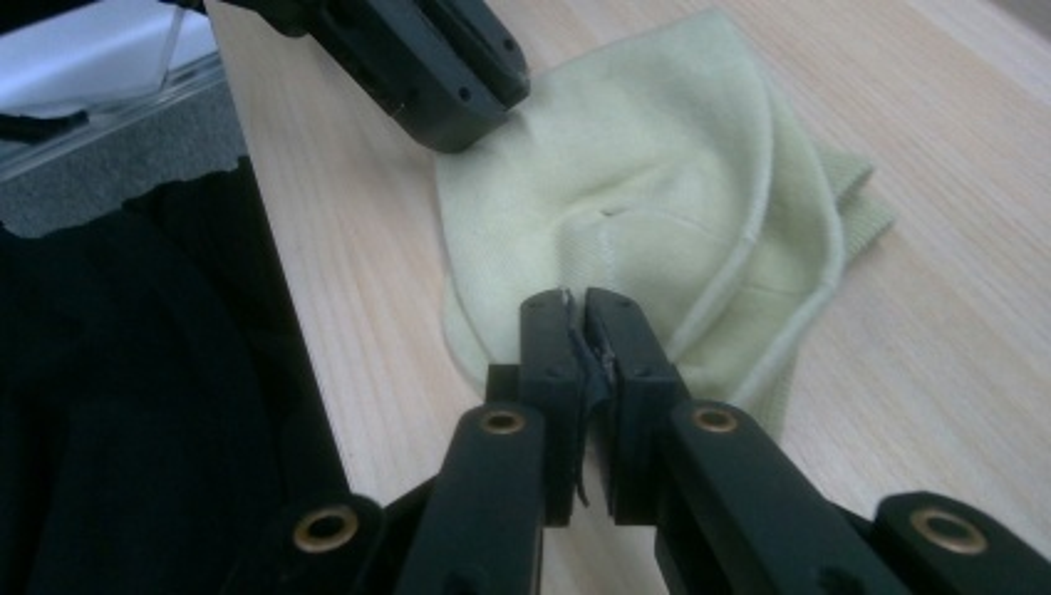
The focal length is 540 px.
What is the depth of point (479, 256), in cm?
11.6
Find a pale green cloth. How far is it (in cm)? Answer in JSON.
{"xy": [650, 189], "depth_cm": 10.2}
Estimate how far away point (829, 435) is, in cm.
11.0
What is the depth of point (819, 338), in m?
0.119
